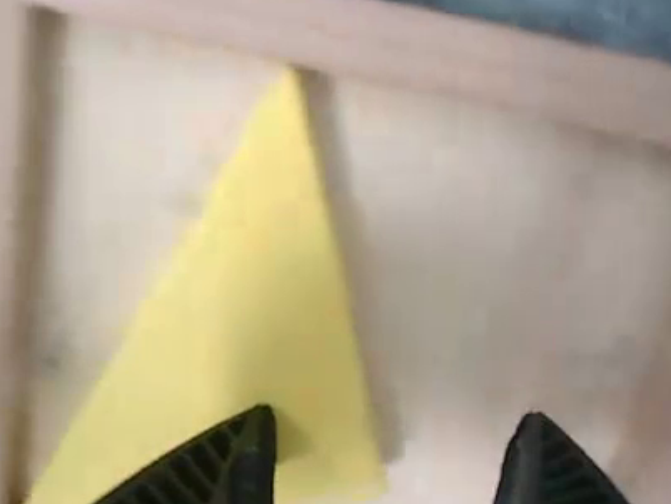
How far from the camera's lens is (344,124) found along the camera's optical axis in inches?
5.05

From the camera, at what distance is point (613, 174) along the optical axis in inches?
5.07

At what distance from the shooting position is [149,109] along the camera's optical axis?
0.418ft

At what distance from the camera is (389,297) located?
13.7 centimetres

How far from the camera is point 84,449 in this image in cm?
14.6

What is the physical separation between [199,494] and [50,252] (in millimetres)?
55

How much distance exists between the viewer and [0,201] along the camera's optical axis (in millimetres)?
128

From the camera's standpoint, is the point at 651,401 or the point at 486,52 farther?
the point at 651,401

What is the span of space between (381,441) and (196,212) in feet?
0.184

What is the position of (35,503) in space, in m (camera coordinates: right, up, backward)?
(-0.061, -0.051, -0.148)

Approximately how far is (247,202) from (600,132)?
2.31 inches

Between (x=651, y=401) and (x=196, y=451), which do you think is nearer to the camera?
(x=196, y=451)

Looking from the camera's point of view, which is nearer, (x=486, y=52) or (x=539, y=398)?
(x=486, y=52)

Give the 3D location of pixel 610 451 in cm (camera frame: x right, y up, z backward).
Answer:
(5.1, -3.8, -14.4)

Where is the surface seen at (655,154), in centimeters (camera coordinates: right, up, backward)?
(5.1, 1.6, -12.7)

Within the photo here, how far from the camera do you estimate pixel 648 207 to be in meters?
0.130

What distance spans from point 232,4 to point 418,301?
59mm

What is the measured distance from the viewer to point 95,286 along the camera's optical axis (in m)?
0.136

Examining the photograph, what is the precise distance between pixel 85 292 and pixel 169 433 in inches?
1.25

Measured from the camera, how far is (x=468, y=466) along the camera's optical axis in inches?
5.74

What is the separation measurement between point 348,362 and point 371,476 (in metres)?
0.025
